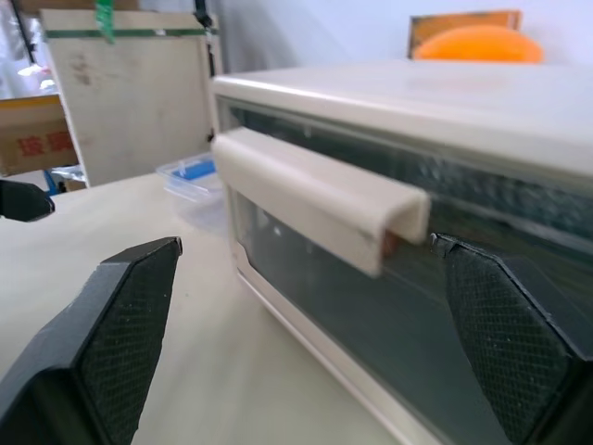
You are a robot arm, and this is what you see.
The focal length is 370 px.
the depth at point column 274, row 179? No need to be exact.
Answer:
17 cm
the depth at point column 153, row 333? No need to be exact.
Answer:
8 cm
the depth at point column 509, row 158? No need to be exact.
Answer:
11 cm
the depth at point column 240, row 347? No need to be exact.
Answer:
31 cm
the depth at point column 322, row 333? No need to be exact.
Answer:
24 cm
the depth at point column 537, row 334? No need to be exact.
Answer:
6 cm
